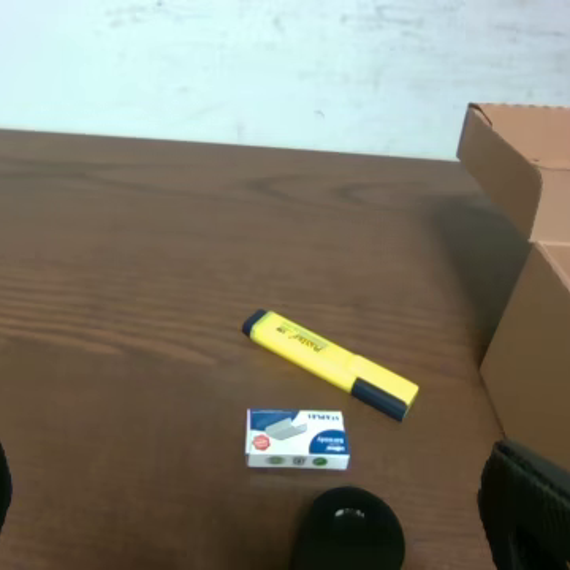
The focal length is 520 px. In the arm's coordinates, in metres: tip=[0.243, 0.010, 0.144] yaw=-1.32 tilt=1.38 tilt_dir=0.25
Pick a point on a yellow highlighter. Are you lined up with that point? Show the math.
Yellow highlighter: pixel (358, 377)
Spot straight below the gripper: below the picture
Error right in the picture: about 0.075 m
Error up in the picture: about 0.156 m
Picture right, in the arm's axes = (cos(yaw), sin(yaw)) = (cos(-1.32), sin(-1.32)) = (0.248, -0.969)
Picture up, in the arm's axes = (-sin(yaw), cos(yaw)) = (0.969, 0.248)
Move = error right * picture right + error up * picture up = 0.075 * (0.248, -0.969) + 0.156 * (0.969, 0.248) = (0.170, -0.034) m
Target = tip + move = (0.243, 0.010) + (0.170, -0.034) = (0.413, -0.024) m
Distance to move = sqrt(0.170^2 + (-0.034)^2) = 0.173 m
Lined up (within 0.02 m)? 0.173 >= 0.02, so no
